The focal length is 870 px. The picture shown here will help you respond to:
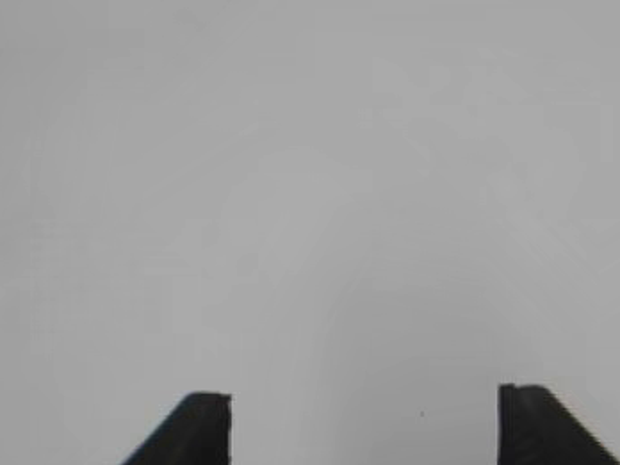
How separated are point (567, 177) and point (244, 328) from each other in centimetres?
19.3

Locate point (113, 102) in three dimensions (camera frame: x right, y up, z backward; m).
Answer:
(-0.109, 0.072, -0.503)

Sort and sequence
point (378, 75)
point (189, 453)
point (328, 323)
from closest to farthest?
point (189, 453), point (328, 323), point (378, 75)

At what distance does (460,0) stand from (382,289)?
231 millimetres

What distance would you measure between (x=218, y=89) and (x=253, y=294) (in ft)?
0.473

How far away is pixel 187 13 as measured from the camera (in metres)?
0.552

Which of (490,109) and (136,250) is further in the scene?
(490,109)

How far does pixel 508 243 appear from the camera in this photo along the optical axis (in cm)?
43.6

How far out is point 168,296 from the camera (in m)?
0.420

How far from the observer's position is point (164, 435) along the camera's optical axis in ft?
0.337

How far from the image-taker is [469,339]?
402mm

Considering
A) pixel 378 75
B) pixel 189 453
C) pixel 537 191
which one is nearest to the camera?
pixel 189 453

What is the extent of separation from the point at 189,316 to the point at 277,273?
47mm

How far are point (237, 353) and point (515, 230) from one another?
15.5 cm

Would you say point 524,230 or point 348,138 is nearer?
point 524,230

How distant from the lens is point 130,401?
0.386 m

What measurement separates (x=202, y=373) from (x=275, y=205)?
0.103m

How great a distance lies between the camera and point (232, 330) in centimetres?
40.8

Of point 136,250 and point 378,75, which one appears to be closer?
point 136,250

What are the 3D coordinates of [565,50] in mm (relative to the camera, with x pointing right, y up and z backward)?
(155, 110, -528)

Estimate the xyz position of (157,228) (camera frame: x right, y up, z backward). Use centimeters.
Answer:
(-7.6, 0.2, -44.6)

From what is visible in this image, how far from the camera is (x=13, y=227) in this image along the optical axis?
448 mm

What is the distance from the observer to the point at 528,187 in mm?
459
